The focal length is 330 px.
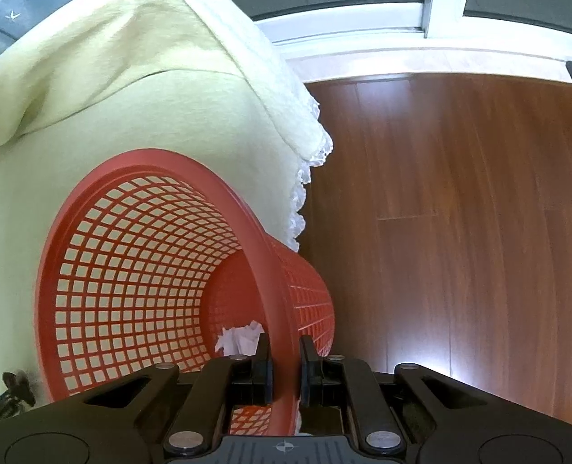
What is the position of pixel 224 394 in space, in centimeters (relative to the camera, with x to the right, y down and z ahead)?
(-1.5, 3.9, 7.1)

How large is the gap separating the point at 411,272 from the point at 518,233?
0.315 m

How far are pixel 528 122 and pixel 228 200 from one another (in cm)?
97.7

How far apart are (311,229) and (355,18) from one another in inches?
23.59

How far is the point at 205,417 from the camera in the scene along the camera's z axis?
60mm

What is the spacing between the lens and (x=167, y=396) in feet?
0.237

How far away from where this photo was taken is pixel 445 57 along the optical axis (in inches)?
29.61

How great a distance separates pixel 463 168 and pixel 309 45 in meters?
0.541

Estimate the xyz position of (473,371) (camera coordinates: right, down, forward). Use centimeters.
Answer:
(46.5, 32.7, 65.8)

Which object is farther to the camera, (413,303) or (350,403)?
(413,303)

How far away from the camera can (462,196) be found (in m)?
0.724

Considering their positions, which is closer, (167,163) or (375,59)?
(167,163)

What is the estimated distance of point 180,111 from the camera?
44.4 centimetres

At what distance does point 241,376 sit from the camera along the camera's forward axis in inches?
3.57

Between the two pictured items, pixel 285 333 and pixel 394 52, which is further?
pixel 394 52

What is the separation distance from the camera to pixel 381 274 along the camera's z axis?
73.6 cm

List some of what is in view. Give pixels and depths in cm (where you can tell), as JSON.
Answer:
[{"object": "red mesh basket", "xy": [141, 266]}, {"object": "wood floor", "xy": [487, 221], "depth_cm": 70.4}]

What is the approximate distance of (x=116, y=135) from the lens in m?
0.449
